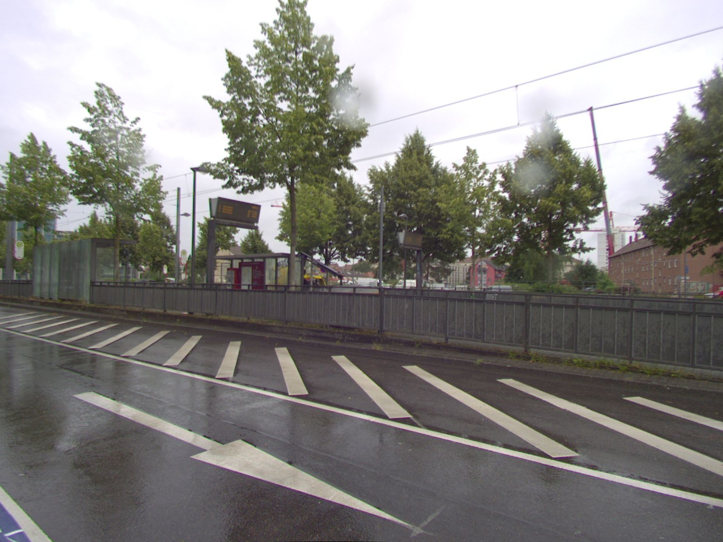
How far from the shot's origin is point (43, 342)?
1047 centimetres

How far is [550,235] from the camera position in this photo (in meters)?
30.0

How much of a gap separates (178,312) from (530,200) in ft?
75.3

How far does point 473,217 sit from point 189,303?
513 inches

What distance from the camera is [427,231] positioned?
108 ft

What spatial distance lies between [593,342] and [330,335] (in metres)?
4.99

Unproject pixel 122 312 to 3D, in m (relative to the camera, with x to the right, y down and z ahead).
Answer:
(-8.57, 1.43, 15.69)

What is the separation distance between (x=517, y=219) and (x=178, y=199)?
25.8 meters

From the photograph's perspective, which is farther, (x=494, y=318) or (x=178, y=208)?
(x=178, y=208)

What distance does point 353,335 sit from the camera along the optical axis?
9413mm

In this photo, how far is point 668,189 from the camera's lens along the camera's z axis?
2665cm

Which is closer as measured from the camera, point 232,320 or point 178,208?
point 232,320

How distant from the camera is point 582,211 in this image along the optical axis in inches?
1128

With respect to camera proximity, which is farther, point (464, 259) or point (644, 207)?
point (464, 259)

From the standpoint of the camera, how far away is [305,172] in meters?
11.5

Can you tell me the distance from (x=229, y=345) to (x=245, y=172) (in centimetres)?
491

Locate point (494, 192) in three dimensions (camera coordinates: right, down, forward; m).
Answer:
(5.92, -3.38, 20.47)

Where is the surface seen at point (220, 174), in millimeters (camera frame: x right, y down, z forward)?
(-3789, -2508, 11872)

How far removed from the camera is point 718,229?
24707 millimetres

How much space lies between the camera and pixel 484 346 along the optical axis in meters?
7.95

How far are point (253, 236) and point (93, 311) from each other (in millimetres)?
31390

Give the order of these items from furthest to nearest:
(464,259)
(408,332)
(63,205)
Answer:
(464,259), (63,205), (408,332)

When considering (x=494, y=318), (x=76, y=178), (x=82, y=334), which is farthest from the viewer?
(x=76, y=178)
